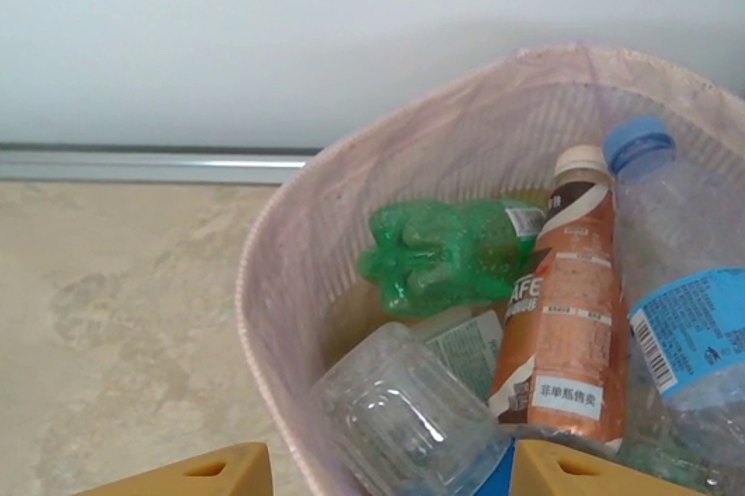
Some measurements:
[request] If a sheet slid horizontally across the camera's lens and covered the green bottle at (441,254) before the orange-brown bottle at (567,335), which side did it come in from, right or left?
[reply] Left
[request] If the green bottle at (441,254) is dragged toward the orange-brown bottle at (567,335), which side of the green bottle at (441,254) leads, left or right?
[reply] Right
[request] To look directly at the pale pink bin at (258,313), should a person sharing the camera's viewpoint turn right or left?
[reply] Left
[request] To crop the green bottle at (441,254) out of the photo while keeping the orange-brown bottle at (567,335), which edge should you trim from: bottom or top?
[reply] Top
